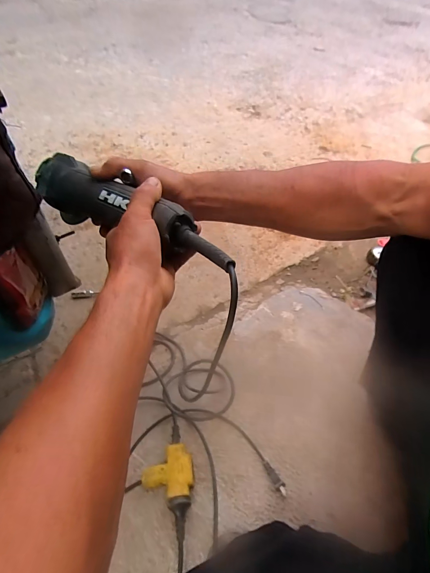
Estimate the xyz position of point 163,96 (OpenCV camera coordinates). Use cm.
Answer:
(-28.1, -103.5, 168.9)

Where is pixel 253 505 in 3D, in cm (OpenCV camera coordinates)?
(6.6, 37.3, 52.6)

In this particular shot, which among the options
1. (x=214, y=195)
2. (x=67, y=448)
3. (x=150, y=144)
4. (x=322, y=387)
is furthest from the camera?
(x=150, y=144)

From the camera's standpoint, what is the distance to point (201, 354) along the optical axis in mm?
777

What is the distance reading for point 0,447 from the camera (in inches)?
6.58

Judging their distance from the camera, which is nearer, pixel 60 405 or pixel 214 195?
pixel 60 405

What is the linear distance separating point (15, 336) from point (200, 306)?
54.5 centimetres

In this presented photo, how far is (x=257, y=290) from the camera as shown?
3.090 ft

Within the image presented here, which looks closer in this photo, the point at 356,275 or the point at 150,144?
the point at 356,275

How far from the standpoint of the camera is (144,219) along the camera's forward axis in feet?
0.97

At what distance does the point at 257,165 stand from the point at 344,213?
1126 millimetres

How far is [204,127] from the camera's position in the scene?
155.2 centimetres

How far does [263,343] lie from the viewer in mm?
773

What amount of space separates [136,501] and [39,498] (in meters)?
0.47

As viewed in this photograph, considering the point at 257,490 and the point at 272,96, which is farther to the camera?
the point at 272,96

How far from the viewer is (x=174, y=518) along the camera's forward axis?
51.1 centimetres

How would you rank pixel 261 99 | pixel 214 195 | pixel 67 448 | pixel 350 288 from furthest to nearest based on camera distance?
pixel 261 99 > pixel 350 288 > pixel 214 195 > pixel 67 448

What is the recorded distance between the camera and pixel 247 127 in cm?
158.0

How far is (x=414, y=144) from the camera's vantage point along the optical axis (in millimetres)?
1618

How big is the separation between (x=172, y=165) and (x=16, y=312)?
1.14 meters

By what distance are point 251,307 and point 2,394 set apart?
0.65 metres

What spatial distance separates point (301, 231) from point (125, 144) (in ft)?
4.17

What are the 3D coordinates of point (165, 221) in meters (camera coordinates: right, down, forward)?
(-0.050, -0.065, 0.309)
